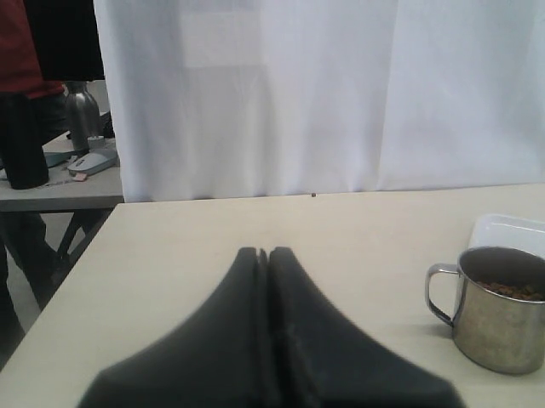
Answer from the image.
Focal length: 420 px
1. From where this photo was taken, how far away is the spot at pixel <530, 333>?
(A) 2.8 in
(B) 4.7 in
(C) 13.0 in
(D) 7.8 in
(C)
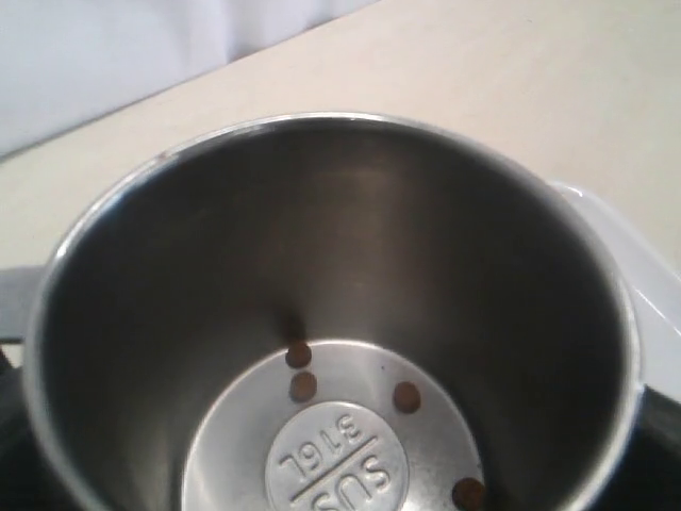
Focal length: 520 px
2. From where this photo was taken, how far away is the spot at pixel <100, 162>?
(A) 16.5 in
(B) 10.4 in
(B)
